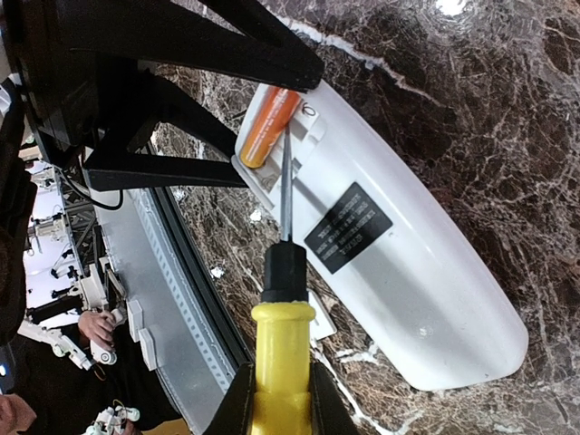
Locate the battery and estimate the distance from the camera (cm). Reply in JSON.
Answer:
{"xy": [269, 126], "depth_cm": 10.8}

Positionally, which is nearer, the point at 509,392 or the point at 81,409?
the point at 509,392

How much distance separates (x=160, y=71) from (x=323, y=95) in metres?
0.259

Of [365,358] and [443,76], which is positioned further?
[365,358]

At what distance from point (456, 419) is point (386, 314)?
9.7 cm

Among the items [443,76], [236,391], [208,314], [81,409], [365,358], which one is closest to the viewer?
[236,391]

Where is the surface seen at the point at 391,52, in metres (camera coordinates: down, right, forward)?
(-0.070, 0.047, 0.112)

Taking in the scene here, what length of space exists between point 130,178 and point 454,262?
121 mm

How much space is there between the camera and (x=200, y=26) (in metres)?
0.068

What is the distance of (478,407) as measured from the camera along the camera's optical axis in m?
0.112

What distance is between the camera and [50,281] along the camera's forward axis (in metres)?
2.861

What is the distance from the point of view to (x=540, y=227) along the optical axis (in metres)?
0.085

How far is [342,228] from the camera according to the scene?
0.097m

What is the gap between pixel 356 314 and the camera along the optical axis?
10.8 cm

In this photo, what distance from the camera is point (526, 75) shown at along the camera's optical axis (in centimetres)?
7.6

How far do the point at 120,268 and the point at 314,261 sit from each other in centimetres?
64.5

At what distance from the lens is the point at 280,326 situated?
0.263 ft

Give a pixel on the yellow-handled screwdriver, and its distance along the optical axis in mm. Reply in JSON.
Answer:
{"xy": [284, 348], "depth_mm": 78}

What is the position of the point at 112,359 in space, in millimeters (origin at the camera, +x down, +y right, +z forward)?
(371, -444, 680)
